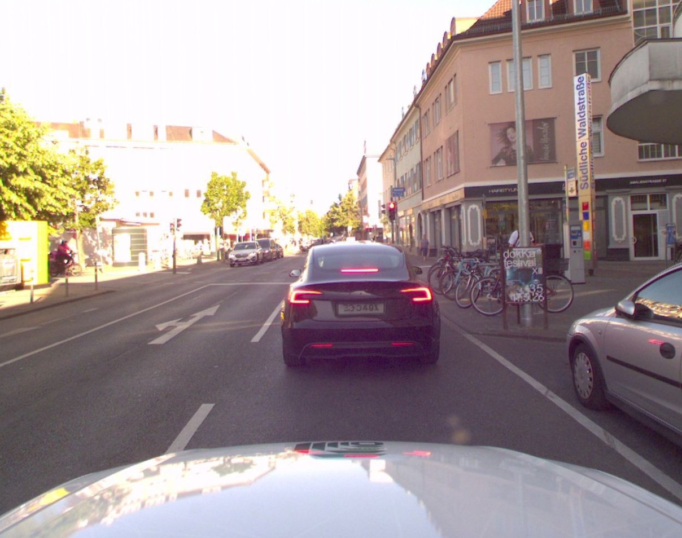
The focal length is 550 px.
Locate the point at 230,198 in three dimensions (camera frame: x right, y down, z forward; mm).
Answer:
(-9050, -5783, 44263)

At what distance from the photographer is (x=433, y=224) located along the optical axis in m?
37.3

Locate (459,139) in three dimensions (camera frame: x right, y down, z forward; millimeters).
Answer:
(6082, -6650, 27995)

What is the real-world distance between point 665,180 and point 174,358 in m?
24.2

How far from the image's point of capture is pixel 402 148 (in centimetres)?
5061

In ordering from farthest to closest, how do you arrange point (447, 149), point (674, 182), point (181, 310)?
1. point (447, 149)
2. point (674, 182)
3. point (181, 310)

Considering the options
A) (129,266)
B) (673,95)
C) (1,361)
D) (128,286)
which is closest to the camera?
(1,361)

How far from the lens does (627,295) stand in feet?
14.0

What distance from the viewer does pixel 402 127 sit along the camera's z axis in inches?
1846

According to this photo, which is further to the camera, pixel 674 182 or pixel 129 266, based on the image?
pixel 129 266

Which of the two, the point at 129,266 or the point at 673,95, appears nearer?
the point at 673,95

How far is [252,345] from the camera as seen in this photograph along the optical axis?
788 cm

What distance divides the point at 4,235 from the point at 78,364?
15.2 meters

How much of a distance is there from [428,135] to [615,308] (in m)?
33.8

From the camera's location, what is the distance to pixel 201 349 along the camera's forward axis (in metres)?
7.70

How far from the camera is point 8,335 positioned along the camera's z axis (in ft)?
33.0

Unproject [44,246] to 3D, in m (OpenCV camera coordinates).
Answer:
(-10.98, -0.84, 20.05)

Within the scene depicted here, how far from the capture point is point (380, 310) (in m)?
5.90

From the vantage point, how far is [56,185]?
22.4m

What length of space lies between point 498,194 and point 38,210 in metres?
20.3

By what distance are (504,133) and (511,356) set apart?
21817mm

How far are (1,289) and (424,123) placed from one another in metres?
28.8

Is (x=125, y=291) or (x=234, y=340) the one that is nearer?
(x=234, y=340)
